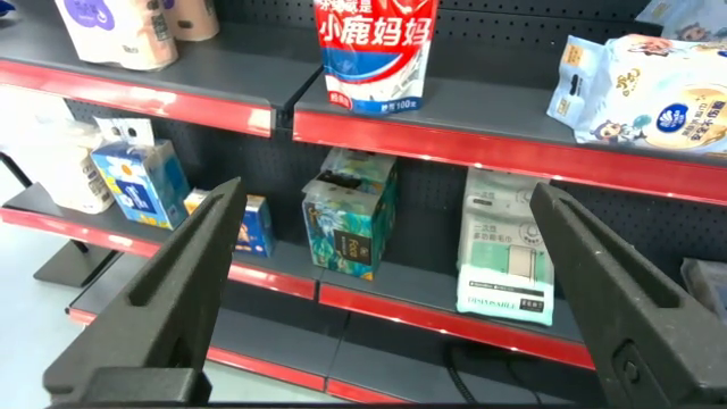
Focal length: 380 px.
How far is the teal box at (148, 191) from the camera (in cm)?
78.5
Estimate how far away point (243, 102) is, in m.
0.50
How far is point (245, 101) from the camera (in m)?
0.50
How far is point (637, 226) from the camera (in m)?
0.81
